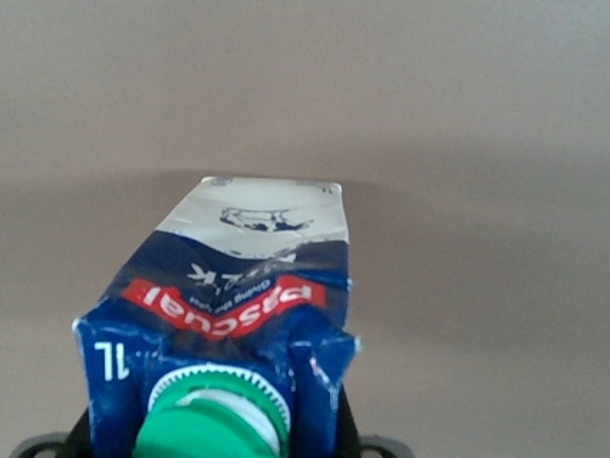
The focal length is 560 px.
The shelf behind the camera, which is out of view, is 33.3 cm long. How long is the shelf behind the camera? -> The shelf behind the camera is 33.3 cm long.
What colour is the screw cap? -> Green
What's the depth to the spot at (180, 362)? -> Roughly 10.5 centimeters.
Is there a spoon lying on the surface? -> No, there isn't.
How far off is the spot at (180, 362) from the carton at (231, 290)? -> Around 3.3 centimeters, point to point.
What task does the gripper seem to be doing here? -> Grasping a carton
